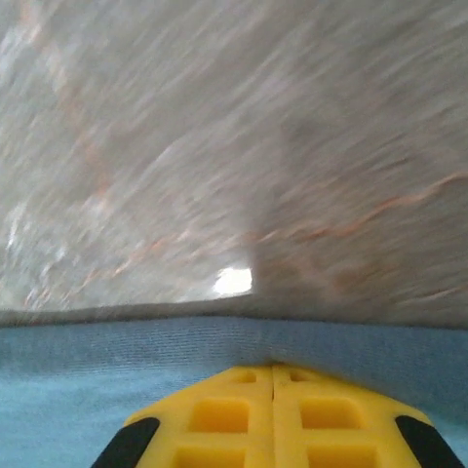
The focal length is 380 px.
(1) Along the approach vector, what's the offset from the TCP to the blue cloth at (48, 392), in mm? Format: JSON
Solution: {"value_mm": 7}
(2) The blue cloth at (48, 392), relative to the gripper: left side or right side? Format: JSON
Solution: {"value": "left"}
